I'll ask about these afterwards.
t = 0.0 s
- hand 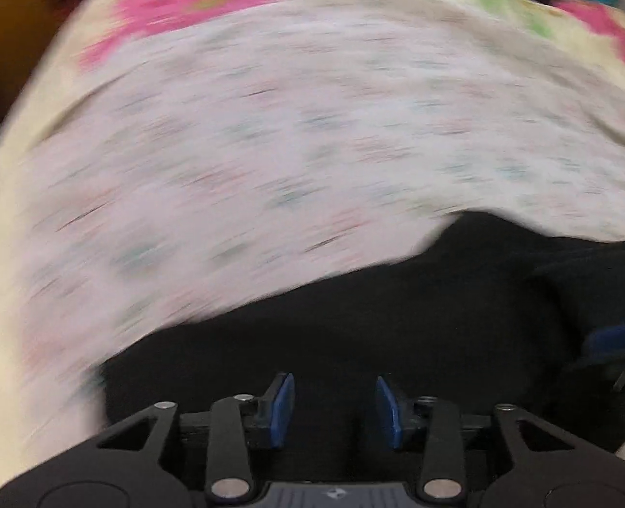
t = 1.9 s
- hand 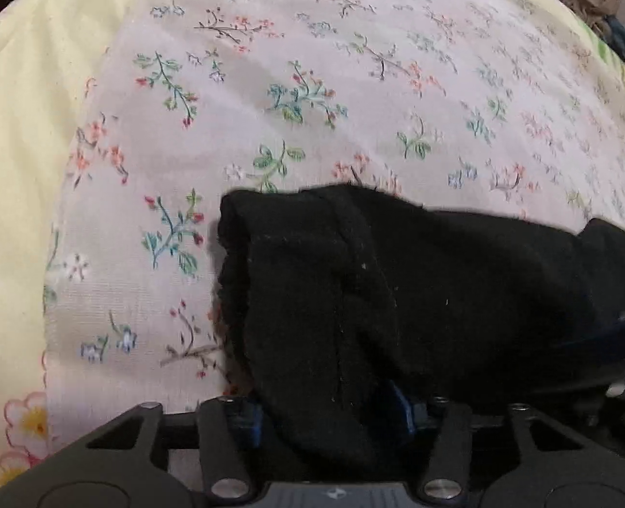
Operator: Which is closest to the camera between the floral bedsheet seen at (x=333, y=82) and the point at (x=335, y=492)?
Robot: The point at (x=335, y=492)
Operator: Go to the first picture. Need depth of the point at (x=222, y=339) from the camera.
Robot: 21 cm
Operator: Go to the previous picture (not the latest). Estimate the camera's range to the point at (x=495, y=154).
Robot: 37 cm
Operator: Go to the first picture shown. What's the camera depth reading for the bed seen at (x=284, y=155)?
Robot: 33 cm
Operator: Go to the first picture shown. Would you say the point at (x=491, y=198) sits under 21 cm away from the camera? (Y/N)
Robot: N
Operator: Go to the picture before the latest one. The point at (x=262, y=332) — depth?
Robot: 22 cm
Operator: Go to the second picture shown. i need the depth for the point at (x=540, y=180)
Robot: 25 cm
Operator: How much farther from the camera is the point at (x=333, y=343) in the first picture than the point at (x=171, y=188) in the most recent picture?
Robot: 7 cm
